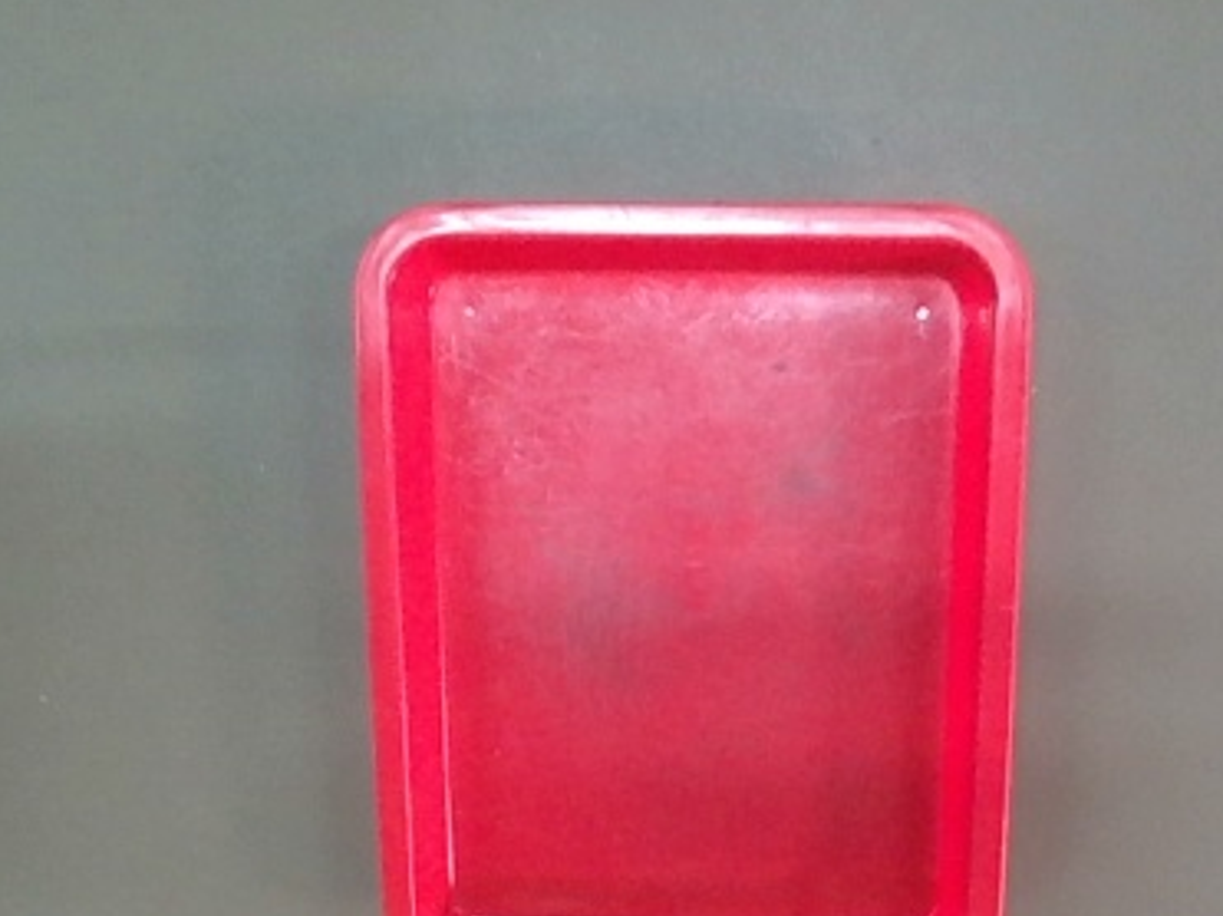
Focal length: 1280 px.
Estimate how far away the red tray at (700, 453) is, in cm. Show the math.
True size ≈ 26.4 cm
Edge pixels: (370, 606), (1013, 606)
Apparent size = 1013 − 370 = 643 px
Depth = focal length × true size / apparent size = 1280 × 26.4 / 643 = 52.6 cm
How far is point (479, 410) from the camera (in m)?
0.538
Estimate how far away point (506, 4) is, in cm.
50.8
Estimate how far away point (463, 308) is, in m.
0.531
